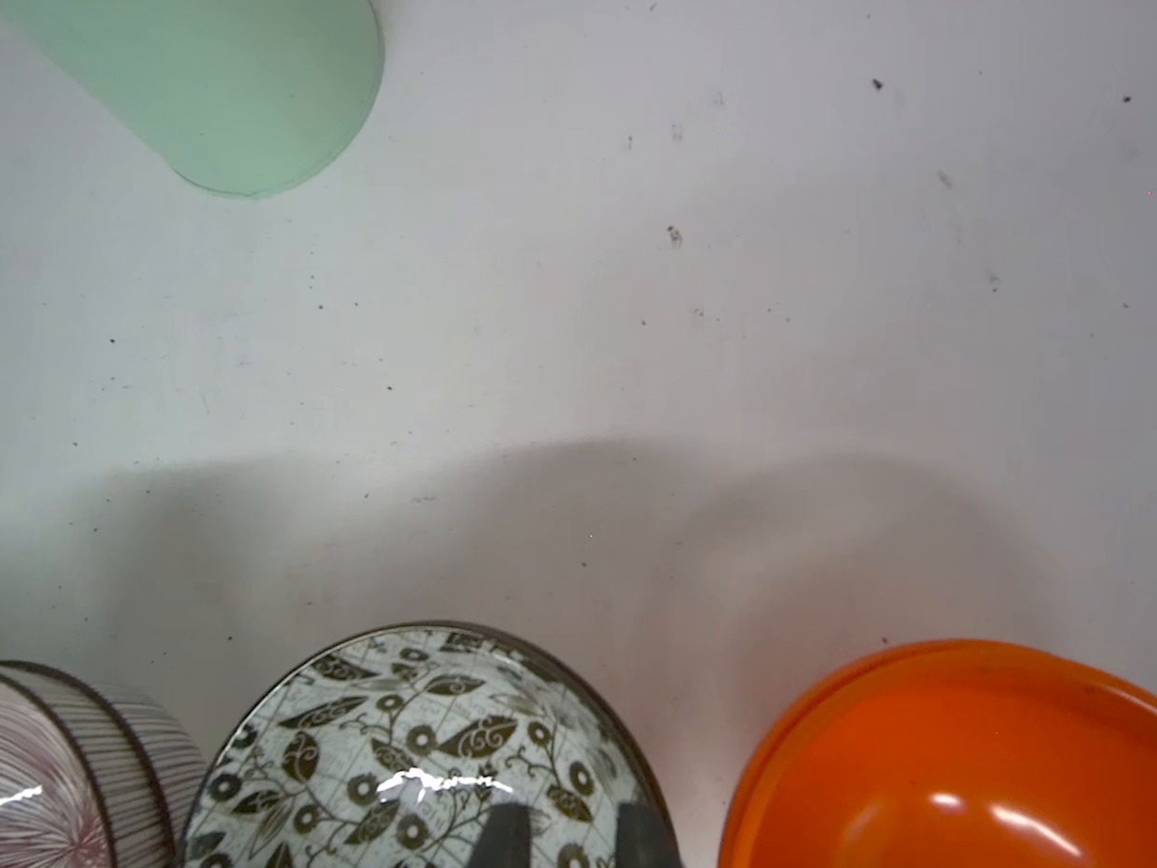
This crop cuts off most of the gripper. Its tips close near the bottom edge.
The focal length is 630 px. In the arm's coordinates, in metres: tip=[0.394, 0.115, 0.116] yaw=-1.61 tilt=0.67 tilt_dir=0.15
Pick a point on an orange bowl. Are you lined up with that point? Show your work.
Orange bowl: pixel (1021, 845)
Spot straight below the gripper: (562, 840)
Offset right in the image ≈ 0.105 m
Offset up in the image ≈ -0.022 m
Image right, in the arm's axes = (cos(yaw), sin(yaw)) = (cos(-1.61), sin(-1.61)) = (-0.039, -0.999)
Image up, in the arm's axes = (-sin(yaw), cos(yaw)) = (0.999, -0.039)
Move = offset right × image right + offset up × image up = 0.105 × (-0.039, -0.999) + (-0.022) × (0.999, -0.039) = (-0.026, -0.104) m
Target = tip + move = (0.394, 0.115) + (-0.026, -0.104) = (0.368, 0.011) m
Distance to move = √((-0.026)² + (-0.104)²) = 0.107 m
Lined up (within 0.02 m)? 0.107 ≥ 0.02, so no
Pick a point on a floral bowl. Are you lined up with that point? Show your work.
Floral bowl: pixel (337, 827)
Spot straight below the gripper: (562, 840)
Offset right in the image ≈ -0.074 m
Offset up in the image ≈ -0.025 m, after correcting for the viewing angle (in raw pixels, the point is above the landing spot)
Image right, in the arm's axes = (cos(yaw), sin(yaw)) = (cos(-1.61), sin(-1.61)) = (-0.039, -0.999)
Image up, in the arm's axes = (-sin(yaw), cos(yaw)) = (0.999, -0.039)
Move = offset right × image right + offset up × image up = -0.074 × (-0.039, -0.999) + (-0.025) × (0.999, -0.039) = (-0.022, 0.075) m
Target = tip + move = (0.394, 0.115) + (-0.022, 0.075) = (0.372, 0.190) m
Distance to move = √((-0.022)² + 0.075²) = 0.078 m
Lined up (within 0.02 m)? 0.078 ≥ 0.02, so no
